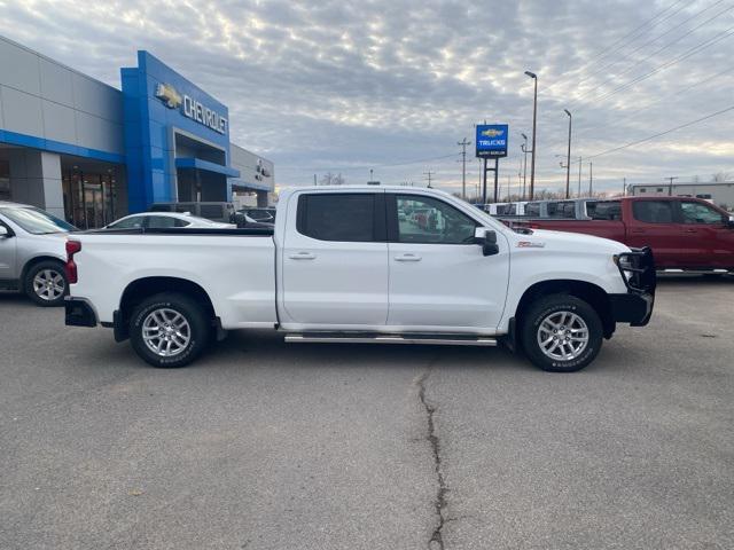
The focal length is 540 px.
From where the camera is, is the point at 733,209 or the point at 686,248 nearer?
the point at 686,248

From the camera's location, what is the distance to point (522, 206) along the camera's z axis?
17.8 m

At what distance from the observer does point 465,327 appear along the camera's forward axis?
5.75 meters

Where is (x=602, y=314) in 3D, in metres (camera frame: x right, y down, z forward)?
(2.62, 0.44, 6.01)

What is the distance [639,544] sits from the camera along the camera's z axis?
9.30 feet

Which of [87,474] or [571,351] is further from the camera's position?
[571,351]

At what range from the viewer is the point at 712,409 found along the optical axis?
4711mm

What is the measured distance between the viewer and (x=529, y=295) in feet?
19.1

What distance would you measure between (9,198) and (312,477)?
2195 cm

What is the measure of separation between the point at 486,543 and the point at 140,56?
2676 centimetres

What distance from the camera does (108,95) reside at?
24.0 m

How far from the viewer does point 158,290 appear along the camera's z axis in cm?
602

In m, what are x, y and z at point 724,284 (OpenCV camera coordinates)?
(8.05, 0.22, 12.19)

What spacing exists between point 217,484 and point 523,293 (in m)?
3.62

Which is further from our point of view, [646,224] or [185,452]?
[646,224]

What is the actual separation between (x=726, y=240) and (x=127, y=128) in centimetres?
2416

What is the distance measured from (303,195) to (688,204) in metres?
9.80

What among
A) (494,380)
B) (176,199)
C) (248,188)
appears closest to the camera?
(494,380)

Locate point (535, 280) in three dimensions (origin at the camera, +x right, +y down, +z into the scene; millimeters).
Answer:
(1744, 54, 5613)

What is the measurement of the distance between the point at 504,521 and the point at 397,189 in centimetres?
365

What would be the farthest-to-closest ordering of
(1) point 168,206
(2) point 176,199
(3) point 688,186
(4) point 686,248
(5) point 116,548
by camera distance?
(3) point 688,186, (2) point 176,199, (1) point 168,206, (4) point 686,248, (5) point 116,548

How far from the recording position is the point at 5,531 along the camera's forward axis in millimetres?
2953

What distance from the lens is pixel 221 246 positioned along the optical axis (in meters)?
5.70
